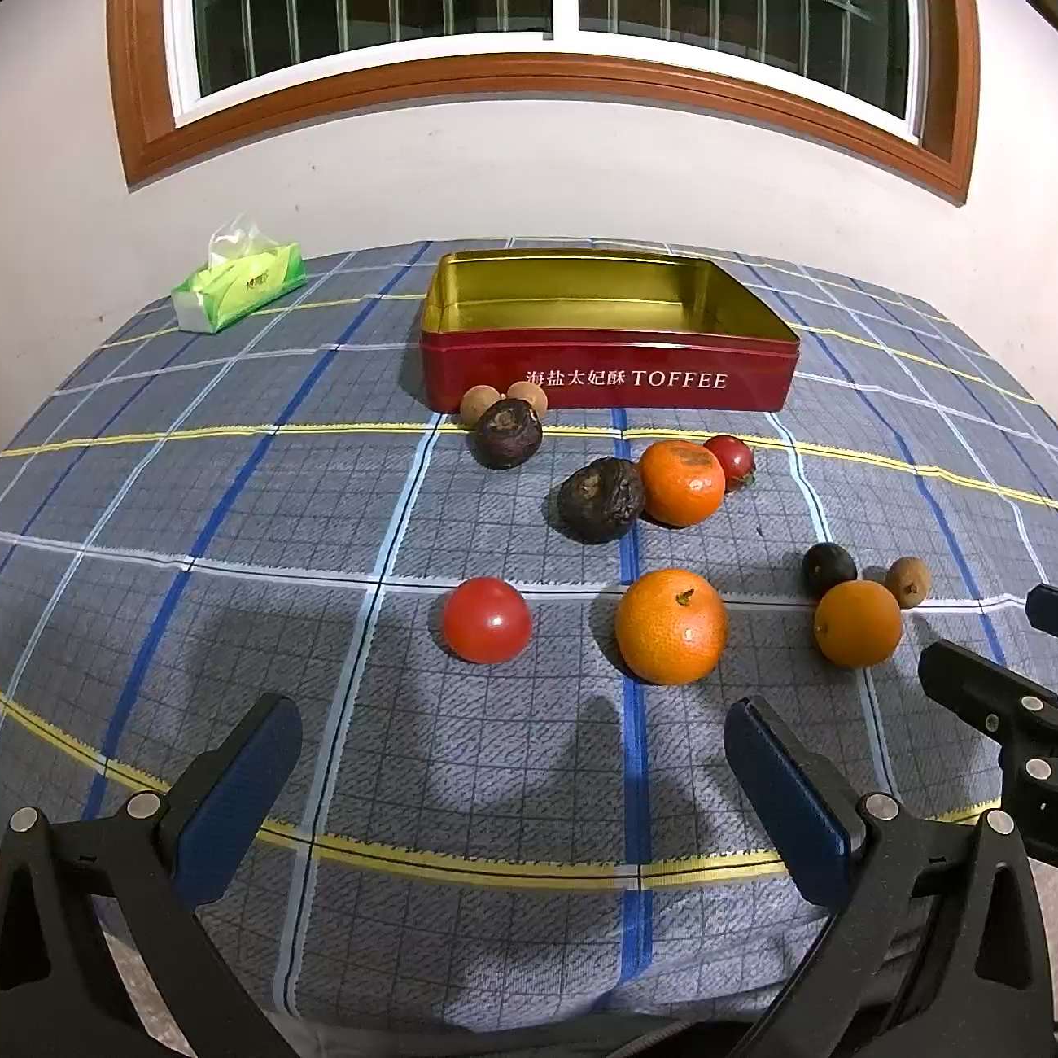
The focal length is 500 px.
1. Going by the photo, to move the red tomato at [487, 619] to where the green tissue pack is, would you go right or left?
left
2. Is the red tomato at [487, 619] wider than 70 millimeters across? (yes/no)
no
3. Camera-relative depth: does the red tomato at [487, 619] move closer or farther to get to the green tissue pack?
farther
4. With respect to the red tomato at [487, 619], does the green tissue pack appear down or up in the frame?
up
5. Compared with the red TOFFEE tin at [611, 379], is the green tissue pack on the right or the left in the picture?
left
